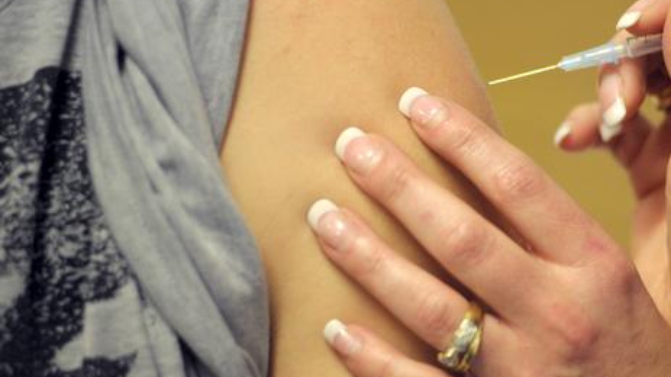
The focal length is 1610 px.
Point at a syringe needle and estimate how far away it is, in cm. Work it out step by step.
Pixel: (523, 74)
Opposite edges: (487, 83), (558, 65)
Size in pixels = √((558 − 487)² + (83 − 65)²) = 73 px
Physical size ≈ 2.3 cm
Depth = focal length × physical size ÷ size in pixels = 1610 × 2.3 ÷ 73 = 50.7 cm
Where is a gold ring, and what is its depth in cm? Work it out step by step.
Pixel: (464, 341)
Opposite edges: (451, 370), (478, 305)
Size in pixels = √((478 − 451)² + (370 − 305)²) = 70 px
Physical size ≈ 2.0 cm
Depth = focal length × physical size ÷ size in pixels = 1610 × 2.0 ÷ 70 = 46.0 cm
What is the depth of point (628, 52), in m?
0.535
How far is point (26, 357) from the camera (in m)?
0.432
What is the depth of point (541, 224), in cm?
47.0
